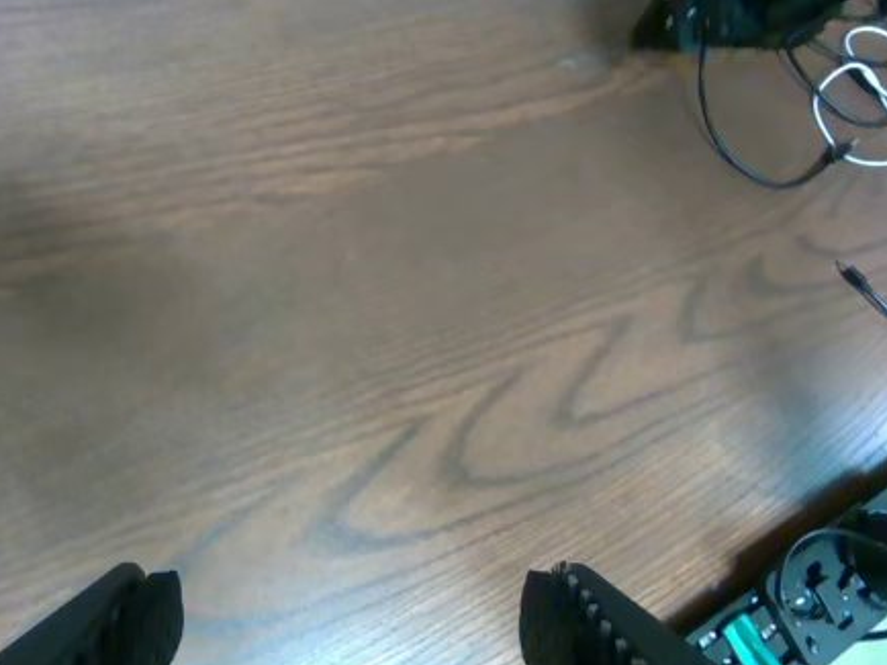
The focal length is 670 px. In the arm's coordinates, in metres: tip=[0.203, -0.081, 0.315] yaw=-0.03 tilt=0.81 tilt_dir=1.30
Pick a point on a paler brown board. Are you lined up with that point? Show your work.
Paler brown board: at (293, 297)
Where the gripper would land, going straight down: (220, 592)
Error right in the picture ≈ 0.036 m
Error up in the picture ≈ 0.194 m
Picture right, in the arm's axes = (cos(yaw), sin(yaw)) = (cos(-0.03), sin(-0.03)) = (1.000, -0.030)
Picture up, in the arm's axes = (-sin(yaw), cos(yaw)) = (0.030, 1.000)
Move = error right · picture right + error up · picture up = 0.036 · (1.000, -0.030) + 0.194 · (0.030, 1.000) = (0.042, 0.193) m
Target = tip + move = (0.203, -0.081) + (0.042, 0.193) = (0.245, 0.112) m
Length of the move = √(0.042² + 0.193²) = 0.198 m
Lined up (within 0.02 m)? 0.198 ≥ 0.02, so no
